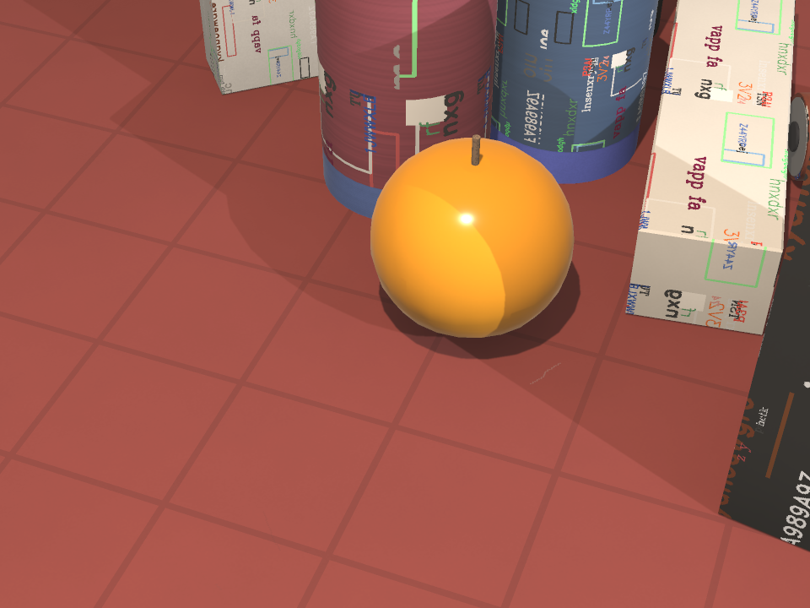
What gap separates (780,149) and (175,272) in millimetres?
216

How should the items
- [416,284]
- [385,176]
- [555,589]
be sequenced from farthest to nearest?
[385,176] → [416,284] → [555,589]

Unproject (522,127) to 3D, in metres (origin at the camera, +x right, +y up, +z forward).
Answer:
(0.044, 0.066, 0.506)

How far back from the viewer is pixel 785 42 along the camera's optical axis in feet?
1.70

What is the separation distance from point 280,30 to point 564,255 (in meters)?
0.18

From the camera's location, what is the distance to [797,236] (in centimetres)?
32.7

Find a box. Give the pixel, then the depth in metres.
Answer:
(718, 168), 0.462 metres

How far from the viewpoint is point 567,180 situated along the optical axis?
516mm

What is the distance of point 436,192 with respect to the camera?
0.42 metres

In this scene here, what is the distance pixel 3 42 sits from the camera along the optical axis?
1.930ft

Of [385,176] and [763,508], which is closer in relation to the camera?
[763,508]

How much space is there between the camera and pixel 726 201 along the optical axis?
44.9cm

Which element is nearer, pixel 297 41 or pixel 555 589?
pixel 555 589

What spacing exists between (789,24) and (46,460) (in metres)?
0.32

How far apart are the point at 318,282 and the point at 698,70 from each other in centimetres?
16.3

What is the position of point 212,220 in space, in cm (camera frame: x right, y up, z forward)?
(-7.1, 3.1, 50.1)

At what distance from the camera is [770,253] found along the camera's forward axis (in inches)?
17.05

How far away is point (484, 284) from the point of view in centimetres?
41.7
